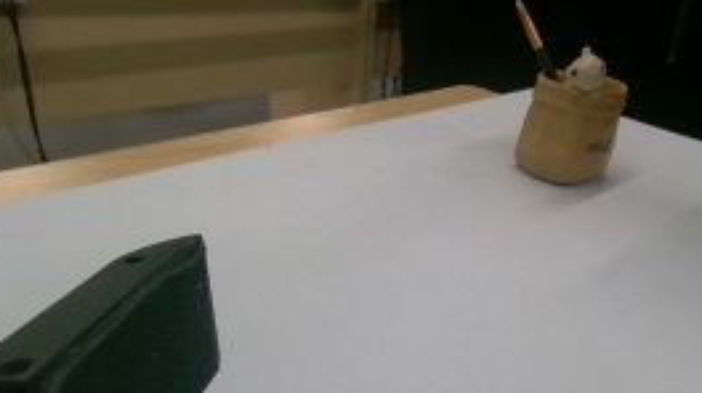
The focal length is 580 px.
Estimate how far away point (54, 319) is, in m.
0.066
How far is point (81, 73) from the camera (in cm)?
139.5
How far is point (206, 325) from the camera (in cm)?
8.9
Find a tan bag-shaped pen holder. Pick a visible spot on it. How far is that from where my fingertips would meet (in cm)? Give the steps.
Where the fingertips would meet: pixel (489, 259), depth ≈ 11.2 cm
Tan bag-shaped pen holder: pixel (565, 142), depth ≈ 45.4 cm
Ahead = object depth - fingertip depth = 45.4 - 11.2 = 34.2 cm
Right of the fingertips ≈ 9.0 cm
Down from the fingertips ≈ -8.6 cm
Total distance = √(ahead² + right² + down²) = √(34.2² + 9.0² + (-8.6)²) = 36.4 cm
